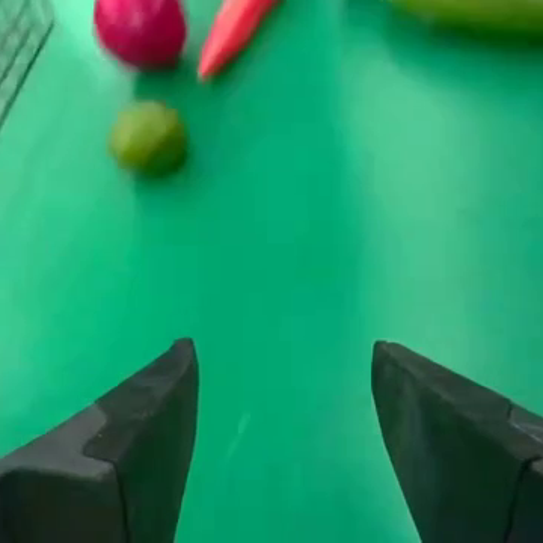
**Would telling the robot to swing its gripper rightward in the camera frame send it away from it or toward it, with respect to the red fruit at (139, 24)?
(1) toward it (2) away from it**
2

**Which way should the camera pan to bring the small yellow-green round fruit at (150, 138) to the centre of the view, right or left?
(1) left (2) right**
1

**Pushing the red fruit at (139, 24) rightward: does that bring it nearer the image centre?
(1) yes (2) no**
1

